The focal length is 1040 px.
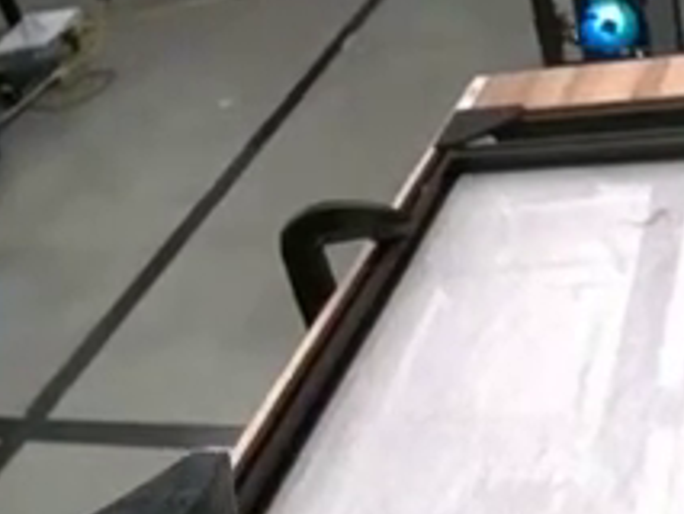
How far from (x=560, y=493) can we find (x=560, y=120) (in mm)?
407

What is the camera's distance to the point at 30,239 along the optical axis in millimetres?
3154

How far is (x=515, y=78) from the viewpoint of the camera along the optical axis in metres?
0.954

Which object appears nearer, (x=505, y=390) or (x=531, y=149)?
(x=505, y=390)

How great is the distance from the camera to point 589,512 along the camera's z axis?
507 millimetres

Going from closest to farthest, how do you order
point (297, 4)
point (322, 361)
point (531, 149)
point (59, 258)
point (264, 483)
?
1. point (264, 483)
2. point (322, 361)
3. point (531, 149)
4. point (59, 258)
5. point (297, 4)

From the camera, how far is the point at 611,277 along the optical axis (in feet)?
2.188

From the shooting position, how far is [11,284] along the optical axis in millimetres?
2935

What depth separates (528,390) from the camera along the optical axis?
23.60 inches

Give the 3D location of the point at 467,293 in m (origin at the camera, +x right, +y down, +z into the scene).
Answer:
(0.085, 0.026, 0.700)

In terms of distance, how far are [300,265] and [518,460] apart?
275 mm

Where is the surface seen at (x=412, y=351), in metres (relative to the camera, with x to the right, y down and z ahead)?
(0.046, 0.061, 0.662)

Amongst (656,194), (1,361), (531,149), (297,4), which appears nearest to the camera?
(656,194)

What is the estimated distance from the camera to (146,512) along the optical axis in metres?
0.089

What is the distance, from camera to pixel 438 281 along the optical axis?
722 mm

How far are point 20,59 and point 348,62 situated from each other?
57.16 inches

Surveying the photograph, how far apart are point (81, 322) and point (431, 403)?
214.7 cm

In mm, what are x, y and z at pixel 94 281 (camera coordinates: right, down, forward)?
(-660, 69, 2815)

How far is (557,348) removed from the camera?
623 millimetres

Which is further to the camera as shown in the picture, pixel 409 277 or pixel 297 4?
pixel 297 4

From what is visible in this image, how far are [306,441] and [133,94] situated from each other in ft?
11.597

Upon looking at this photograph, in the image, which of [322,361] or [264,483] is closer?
[264,483]
